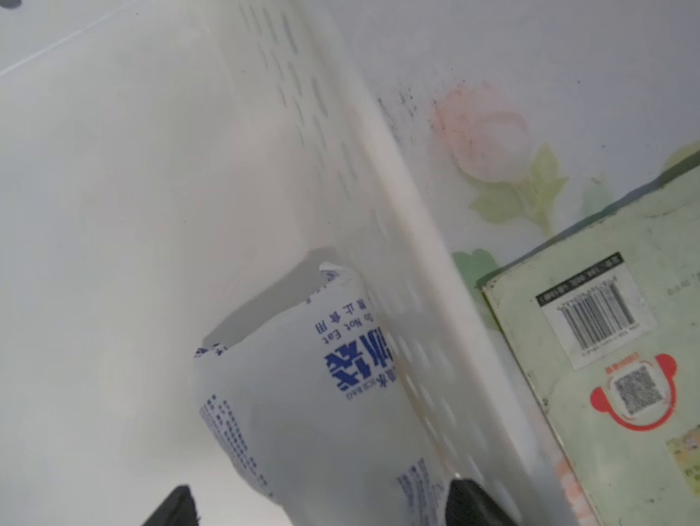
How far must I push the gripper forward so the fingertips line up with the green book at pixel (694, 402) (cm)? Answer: About 4.5 cm
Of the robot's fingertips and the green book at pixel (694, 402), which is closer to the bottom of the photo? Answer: The robot's fingertips
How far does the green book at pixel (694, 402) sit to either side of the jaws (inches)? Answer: Right by 5.6 in
